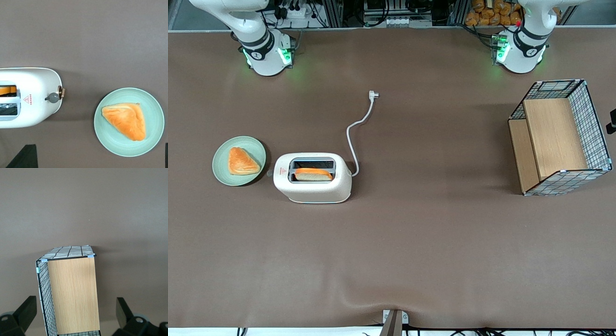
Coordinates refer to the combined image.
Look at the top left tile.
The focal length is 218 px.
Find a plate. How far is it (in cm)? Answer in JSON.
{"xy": [153, 101], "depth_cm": 62.6}
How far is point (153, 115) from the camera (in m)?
0.631
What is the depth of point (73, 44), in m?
0.636
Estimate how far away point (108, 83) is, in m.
0.638
